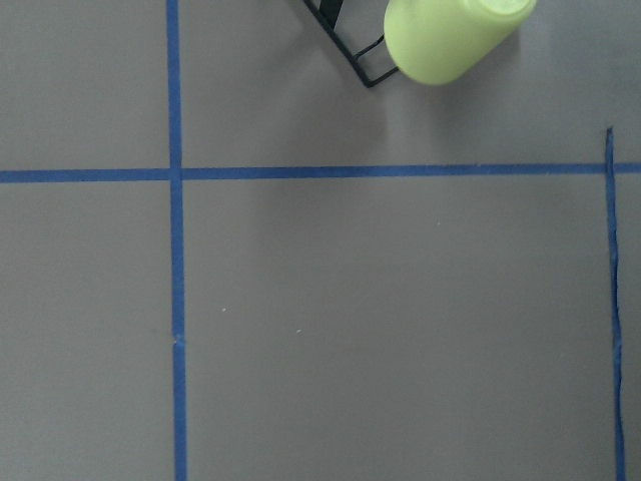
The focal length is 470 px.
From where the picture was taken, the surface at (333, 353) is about 41cm away.
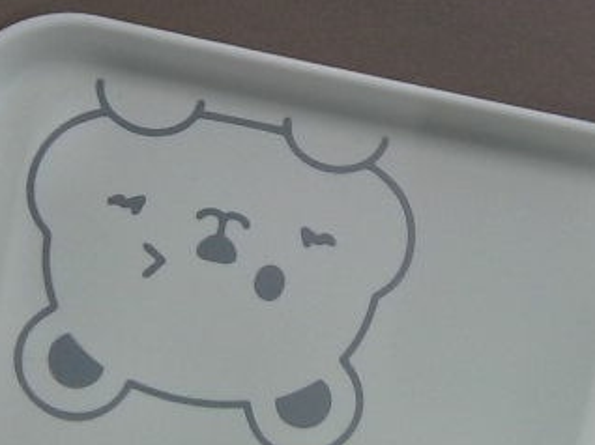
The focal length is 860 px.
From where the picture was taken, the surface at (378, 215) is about 23cm away.
